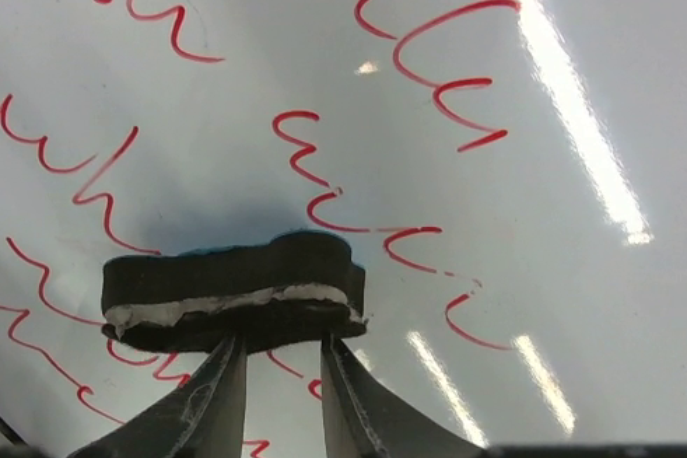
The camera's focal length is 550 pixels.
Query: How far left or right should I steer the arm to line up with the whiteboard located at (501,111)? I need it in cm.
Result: 5.5 cm right.
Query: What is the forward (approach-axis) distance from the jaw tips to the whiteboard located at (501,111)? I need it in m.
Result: About 0.038 m.
